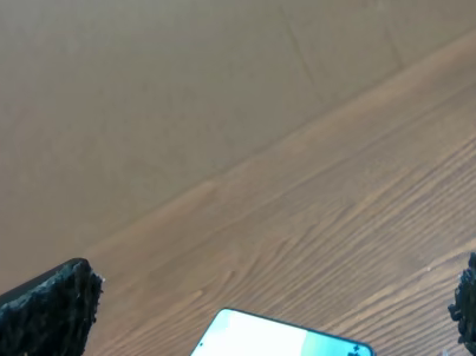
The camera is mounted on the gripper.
1. how much left or right till im lined up with the phone near (243,334)
I need it in centimeters. Roughly is fine. Tell me briefly.
For the phone near (243,334): 3 centimeters to the left.
2. Relative to the claw's center line in the wrist camera, how far up or down is the phone near (243,334)? I need it in centimeters. Roughly is fine. Tell me briefly.
Estimate: 21 centimeters down.
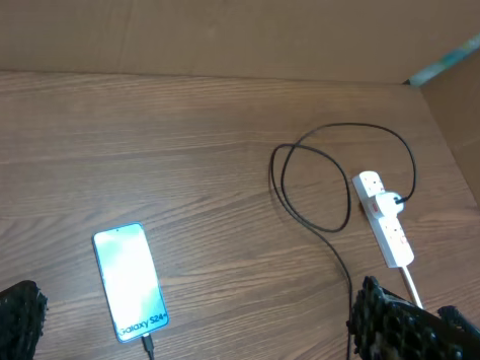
3. how much left or right till im lined up with the phone near (128,272)
I need it in centimeters. Roughly is fine. Tell me briefly.
For the phone near (128,272): 11 centimeters to the left.
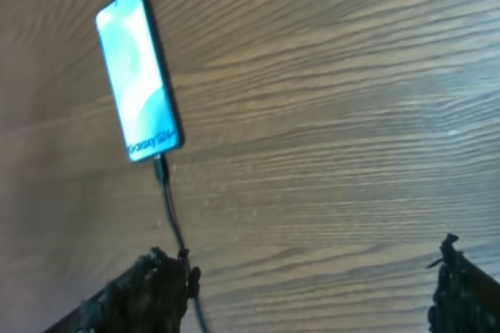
4. how much left or right till im lined up with the phone near (141,90)
I need it in centimeters. Roughly is fine. Tell me briefly.
For the phone near (141,90): 17 centimeters to the left.
